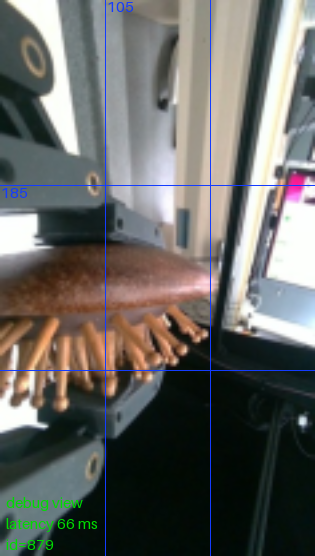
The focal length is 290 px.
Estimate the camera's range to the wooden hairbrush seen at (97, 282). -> 0.070 m
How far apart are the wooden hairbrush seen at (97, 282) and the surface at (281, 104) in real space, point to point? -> 1.191 m
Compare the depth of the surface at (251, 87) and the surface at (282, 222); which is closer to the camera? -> the surface at (251, 87)
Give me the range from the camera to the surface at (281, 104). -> 0.988 m
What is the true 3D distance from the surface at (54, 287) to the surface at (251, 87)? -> 0.918 m
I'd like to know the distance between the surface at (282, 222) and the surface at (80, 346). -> 1.584 m
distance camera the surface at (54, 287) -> 0.066 m
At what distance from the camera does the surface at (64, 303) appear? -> 0.067 m
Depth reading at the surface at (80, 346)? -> 0.089 m
